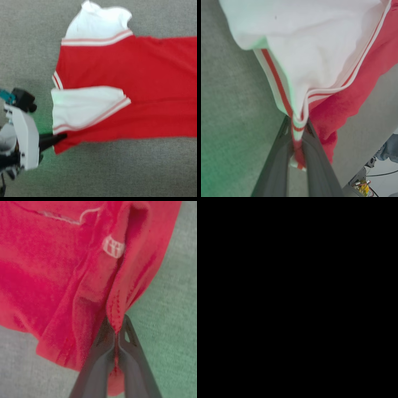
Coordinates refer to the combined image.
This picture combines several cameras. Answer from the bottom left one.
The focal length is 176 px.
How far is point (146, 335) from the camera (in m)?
0.103
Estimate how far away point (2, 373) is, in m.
0.116
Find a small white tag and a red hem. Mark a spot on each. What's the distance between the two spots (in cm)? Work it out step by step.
Small white tag: pixel (113, 247), depth ≈ 8.3 cm
Red hem: pixel (116, 316), depth ≈ 8.5 cm
Offset in the image plane ≈ 3.3 cm
Depth offset = 8.5 - 8.3 = 0.2 cm
Straight-line distance = sqrt(offset in the image plane^2 + depth offset^2) = sqrt(3.3^2 + 0.2^2) = 3.3 cm
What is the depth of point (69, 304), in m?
0.096
